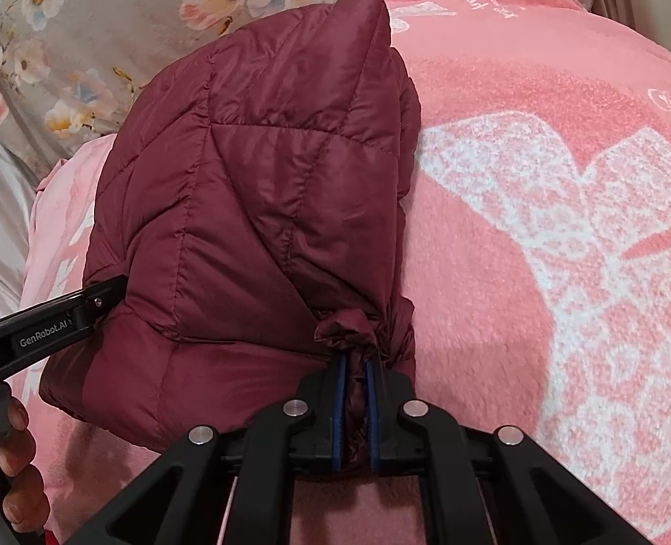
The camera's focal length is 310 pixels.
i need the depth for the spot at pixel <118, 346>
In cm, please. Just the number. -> 12.5
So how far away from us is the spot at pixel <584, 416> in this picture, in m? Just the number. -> 0.077
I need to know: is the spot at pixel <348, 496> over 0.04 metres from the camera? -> Yes.
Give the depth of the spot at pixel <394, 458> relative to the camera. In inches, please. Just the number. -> 2.5
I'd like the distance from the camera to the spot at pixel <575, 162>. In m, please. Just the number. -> 0.137
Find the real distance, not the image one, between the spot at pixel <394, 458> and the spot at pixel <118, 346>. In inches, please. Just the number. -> 5.5
